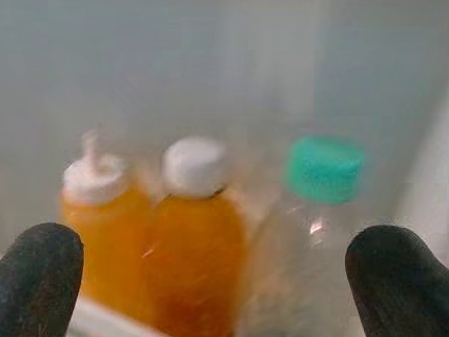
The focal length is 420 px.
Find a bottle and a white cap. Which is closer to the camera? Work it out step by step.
Bottle: at (195, 253), depth: about 21.5 cm
White cap: at (195, 160), depth: about 19.5 cm
Depths: 19.5 < 21.5
Answer: white cap
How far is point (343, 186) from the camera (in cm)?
15.6
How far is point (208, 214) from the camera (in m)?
0.203
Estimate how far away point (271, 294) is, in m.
0.208
